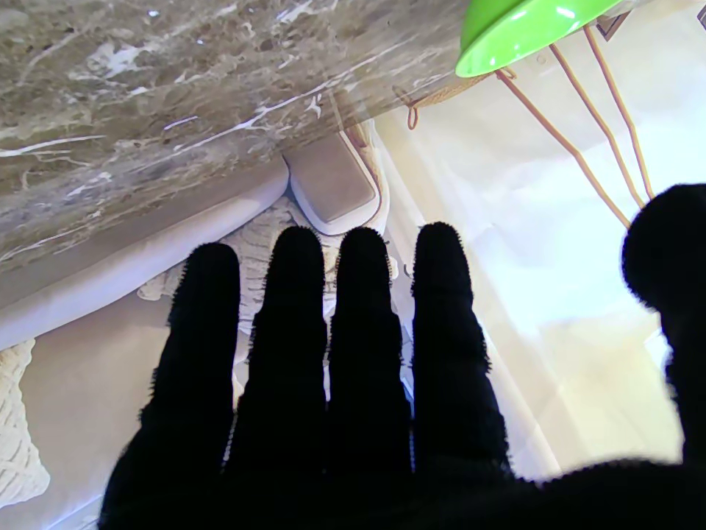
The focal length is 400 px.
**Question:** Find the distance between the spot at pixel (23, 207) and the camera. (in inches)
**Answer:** 12.1 in from the camera.

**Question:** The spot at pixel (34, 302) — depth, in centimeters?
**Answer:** Somewhere near 44.9 cm.

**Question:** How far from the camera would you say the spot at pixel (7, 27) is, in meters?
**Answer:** That's 0.143 m.

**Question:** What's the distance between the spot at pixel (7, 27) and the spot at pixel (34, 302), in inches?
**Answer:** 16.0 in

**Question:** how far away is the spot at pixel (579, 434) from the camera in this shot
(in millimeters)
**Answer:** The camera is 547 mm from the spot at pixel (579, 434).

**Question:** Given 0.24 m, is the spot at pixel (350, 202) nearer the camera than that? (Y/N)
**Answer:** N

